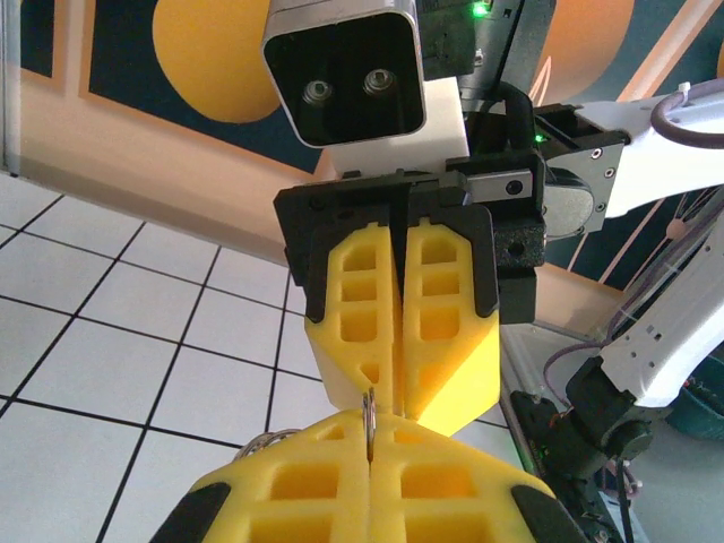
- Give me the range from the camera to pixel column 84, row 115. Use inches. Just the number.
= 23.2
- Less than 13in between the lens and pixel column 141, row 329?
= No
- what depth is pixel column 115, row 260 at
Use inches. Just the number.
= 20.0
